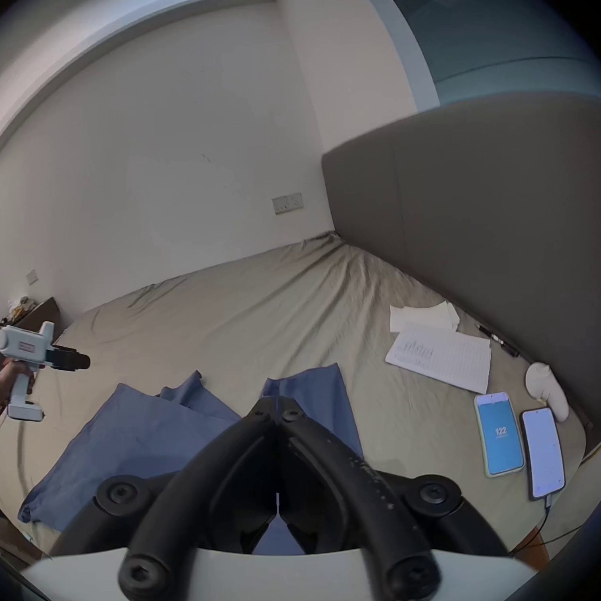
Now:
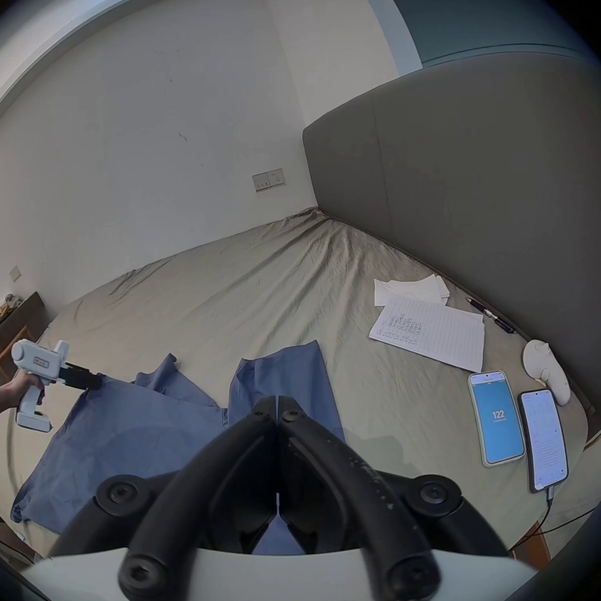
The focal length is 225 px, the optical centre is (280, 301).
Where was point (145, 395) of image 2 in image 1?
[171, 408]
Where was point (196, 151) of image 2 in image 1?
[219, 172]
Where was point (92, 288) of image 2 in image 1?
[110, 299]
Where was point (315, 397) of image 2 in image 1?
[336, 415]
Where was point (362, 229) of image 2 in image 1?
[378, 255]
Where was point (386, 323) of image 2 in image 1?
[401, 348]
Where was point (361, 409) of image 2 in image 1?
[377, 426]
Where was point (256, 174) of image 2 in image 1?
[275, 198]
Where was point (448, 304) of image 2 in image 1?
[458, 330]
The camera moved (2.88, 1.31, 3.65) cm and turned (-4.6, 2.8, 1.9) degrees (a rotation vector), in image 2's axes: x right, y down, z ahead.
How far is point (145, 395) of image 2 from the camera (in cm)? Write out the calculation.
Same point in image 1: (171, 408)
Lens distortion: too large to triangulate
Estimated depth ≈ 39.1 cm
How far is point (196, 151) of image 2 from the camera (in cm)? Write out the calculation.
Same point in image 1: (219, 172)
Lens distortion: too large to triangulate
Estimated depth ≈ 100.4 cm
